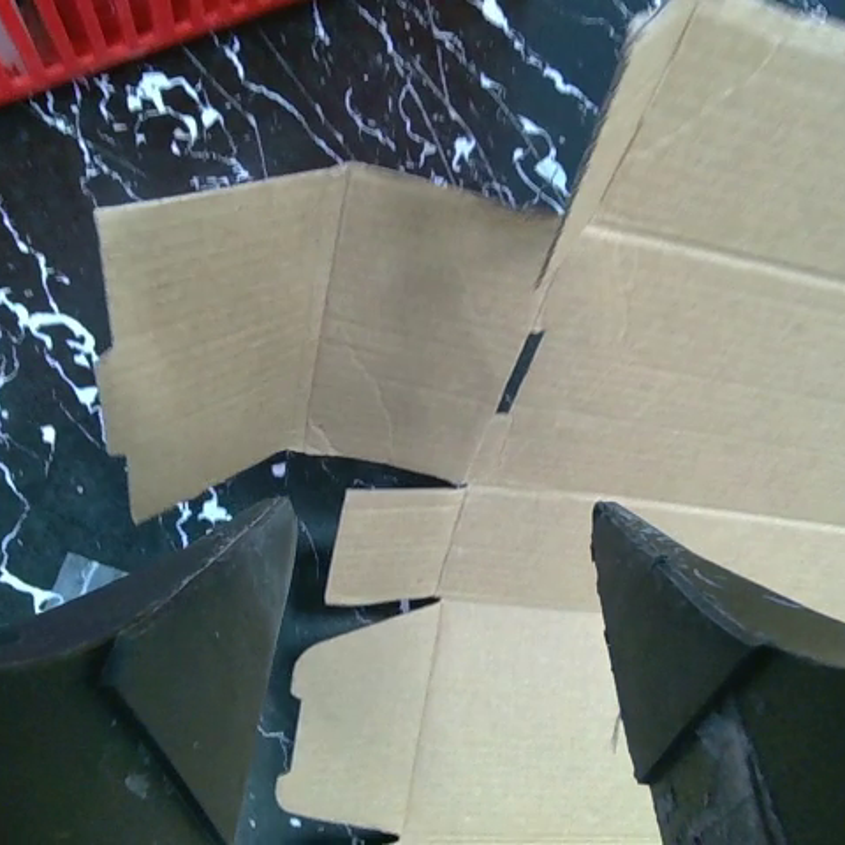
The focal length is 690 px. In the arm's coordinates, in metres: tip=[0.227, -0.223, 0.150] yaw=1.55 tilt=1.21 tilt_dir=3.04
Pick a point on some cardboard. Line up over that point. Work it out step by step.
Cardboard: pixel (759, 315)
Going straight down, the gripper lands at: (390, 563)
Gap right in the picture ~ 0.077 m
Gap up in the picture ~ 0.052 m
Picture right, in the arm's axes = (cos(yaw), sin(yaw)) = (cos(1.55), sin(1.55)) = (0.021, 1.000)
Picture up, in the arm's axes = (-sin(yaw), cos(yaw)) = (-1.000, 0.021)
Move = gap right * picture right + gap up * picture up = 0.077 * (0.021, 1.000) + 0.052 * (-1.000, 0.021) = (-0.050, 0.078) m
Goal = tip + move = (0.227, -0.223) + (-0.050, 0.078) = (0.177, -0.145) m
Distance to move = sqrt((-0.050)**2 + 0.078**2) = 0.093 m
Already lined up (within 0.02 m)? 0.093 >= 0.02, so no
